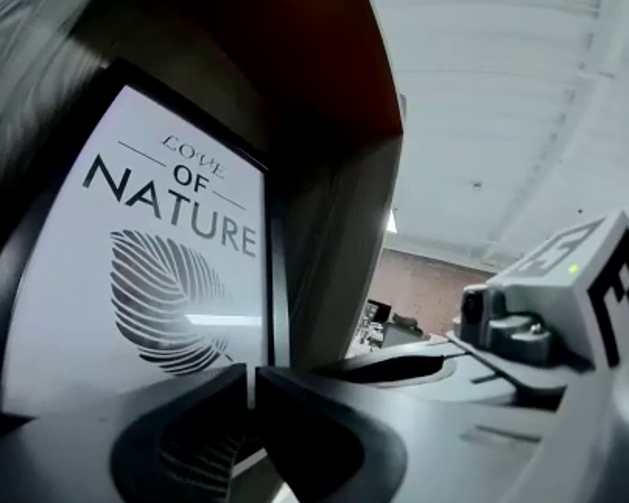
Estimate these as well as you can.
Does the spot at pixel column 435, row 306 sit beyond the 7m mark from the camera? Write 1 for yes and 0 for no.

0

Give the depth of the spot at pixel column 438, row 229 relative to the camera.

4.10m

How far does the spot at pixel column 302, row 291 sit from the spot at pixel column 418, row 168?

3.04m

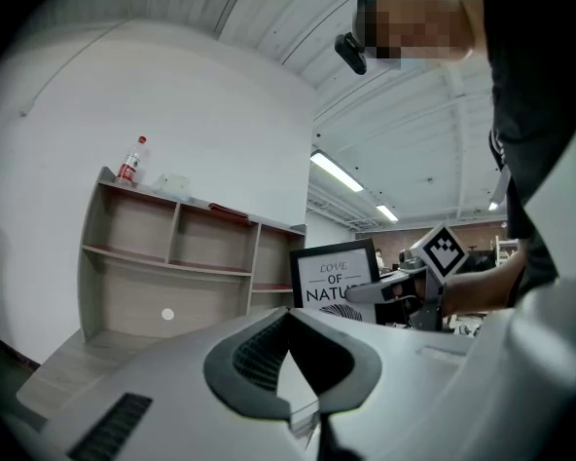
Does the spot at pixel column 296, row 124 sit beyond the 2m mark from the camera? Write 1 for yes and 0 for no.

0

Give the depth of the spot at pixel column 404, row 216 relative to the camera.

3.86m

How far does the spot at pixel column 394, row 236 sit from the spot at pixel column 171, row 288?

5.27m

